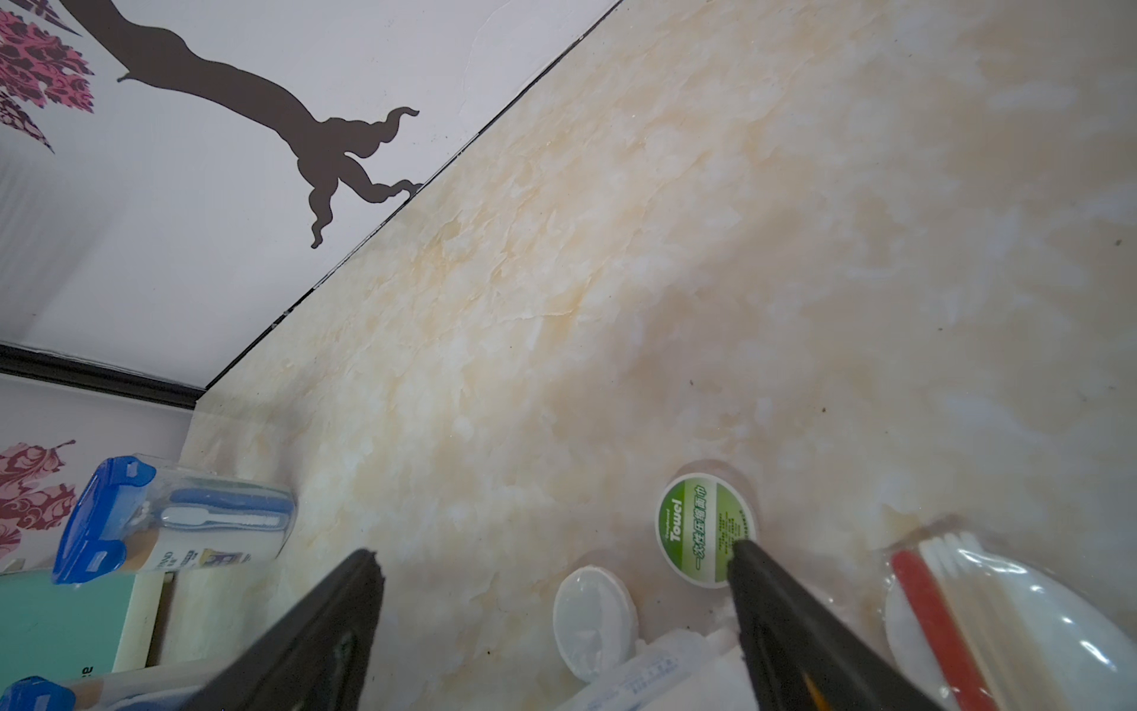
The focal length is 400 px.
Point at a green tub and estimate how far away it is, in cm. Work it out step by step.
Position in the image: (706, 528)
Edges: (674, 570), (729, 482)
Size in pixels = √((729 - 674)² + (570 - 482)²) = 104 px
Physical size ≈ 4.9 cm
Distance = focal length · physical size / size in pixels = 400 · 4.9 / 104 = 18.8 cm
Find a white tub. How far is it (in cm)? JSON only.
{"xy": [593, 623], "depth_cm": 20.4}
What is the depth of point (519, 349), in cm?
31.6
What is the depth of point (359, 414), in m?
0.415
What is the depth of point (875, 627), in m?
0.154
